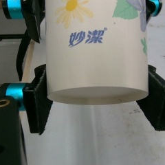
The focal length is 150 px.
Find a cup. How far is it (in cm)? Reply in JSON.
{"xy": [95, 51], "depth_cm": 6.9}
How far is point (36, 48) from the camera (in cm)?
32.0
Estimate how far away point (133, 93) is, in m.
0.08
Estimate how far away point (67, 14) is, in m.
0.07
